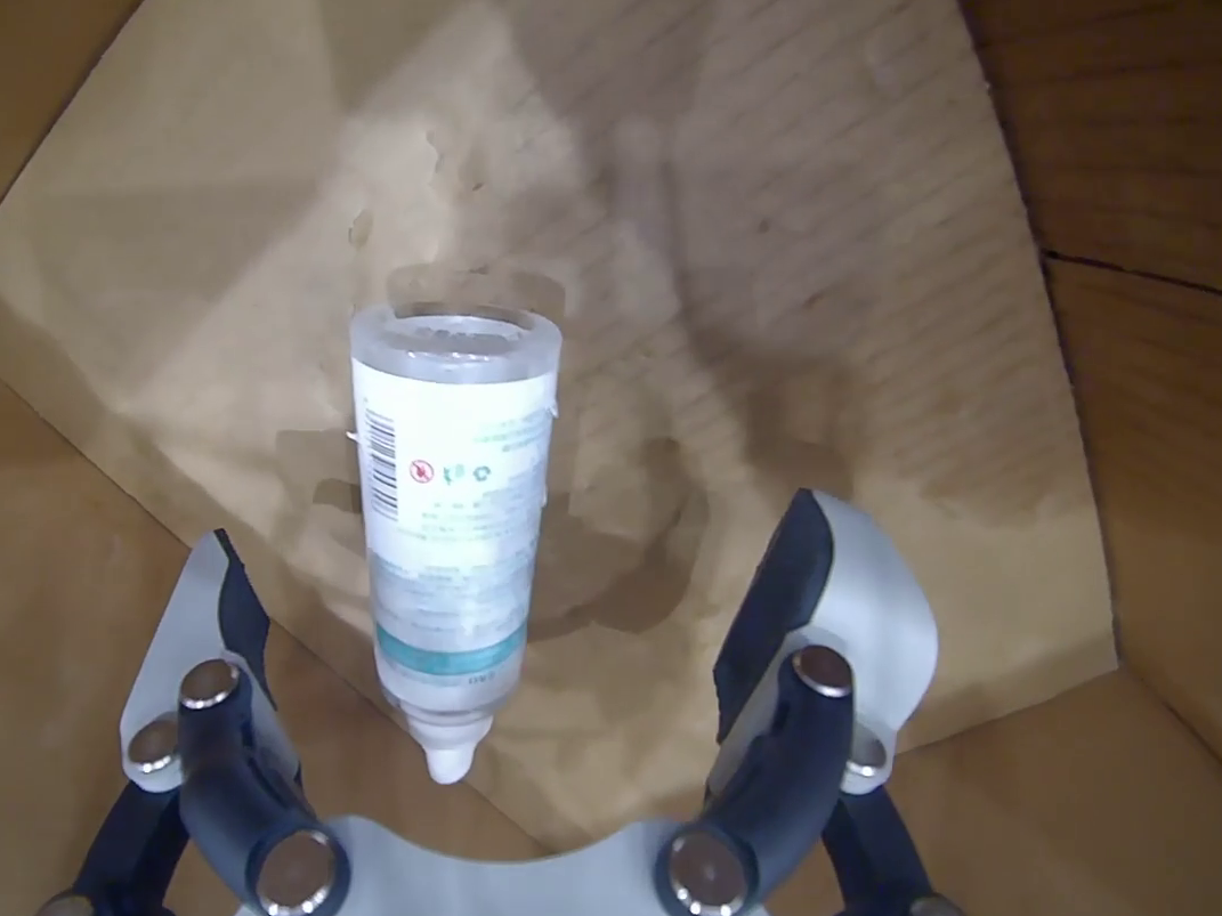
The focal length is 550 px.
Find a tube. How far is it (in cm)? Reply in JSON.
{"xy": [452, 513], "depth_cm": 10.5}
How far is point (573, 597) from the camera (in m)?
0.163
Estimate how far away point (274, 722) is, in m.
0.082
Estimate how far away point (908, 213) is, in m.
0.105
